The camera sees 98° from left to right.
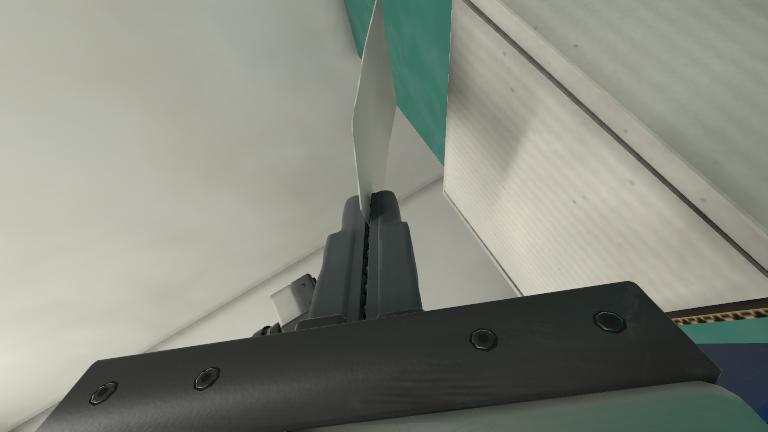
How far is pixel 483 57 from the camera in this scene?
0.491 feet

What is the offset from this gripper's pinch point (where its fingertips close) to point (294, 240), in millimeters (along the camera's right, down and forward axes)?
(-309, 88, 1021)

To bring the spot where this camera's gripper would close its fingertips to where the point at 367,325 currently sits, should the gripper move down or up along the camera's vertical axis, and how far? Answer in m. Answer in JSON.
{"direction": "down", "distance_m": 0.023}

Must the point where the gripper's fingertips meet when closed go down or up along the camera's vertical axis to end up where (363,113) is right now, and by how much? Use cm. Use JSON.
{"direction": "up", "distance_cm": 4.3}

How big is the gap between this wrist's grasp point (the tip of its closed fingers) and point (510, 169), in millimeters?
83

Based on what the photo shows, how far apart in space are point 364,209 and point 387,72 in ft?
0.353

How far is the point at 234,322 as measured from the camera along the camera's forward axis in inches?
50.21

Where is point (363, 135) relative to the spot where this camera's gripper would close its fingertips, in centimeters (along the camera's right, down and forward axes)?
(-0.5, -3.4, -0.3)

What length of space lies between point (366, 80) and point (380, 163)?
0.051m

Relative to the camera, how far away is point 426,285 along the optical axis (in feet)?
4.014

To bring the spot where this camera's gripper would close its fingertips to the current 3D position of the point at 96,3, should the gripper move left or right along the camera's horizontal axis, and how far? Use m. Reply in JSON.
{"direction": "left", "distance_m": 0.348}

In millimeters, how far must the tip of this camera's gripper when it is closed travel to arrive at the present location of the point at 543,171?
81

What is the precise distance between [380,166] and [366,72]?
0.181 feet

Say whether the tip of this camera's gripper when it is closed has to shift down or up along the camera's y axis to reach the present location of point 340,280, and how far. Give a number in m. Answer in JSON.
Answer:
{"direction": "down", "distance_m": 0.021}

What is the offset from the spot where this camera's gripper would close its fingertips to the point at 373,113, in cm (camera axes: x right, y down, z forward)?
(-0.1, -5.0, 1.5)

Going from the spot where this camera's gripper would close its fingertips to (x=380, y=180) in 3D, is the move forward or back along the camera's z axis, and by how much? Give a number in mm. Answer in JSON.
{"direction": "forward", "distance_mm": 40}

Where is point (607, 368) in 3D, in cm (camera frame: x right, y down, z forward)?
(3.3, 2.2, 4.9)

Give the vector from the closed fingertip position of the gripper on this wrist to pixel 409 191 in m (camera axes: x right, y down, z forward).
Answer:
(0.106, -0.096, 1.180)

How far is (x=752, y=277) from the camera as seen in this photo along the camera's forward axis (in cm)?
9.3

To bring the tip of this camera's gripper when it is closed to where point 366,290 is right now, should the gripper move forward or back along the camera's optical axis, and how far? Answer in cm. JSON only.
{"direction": "back", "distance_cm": 5.6}
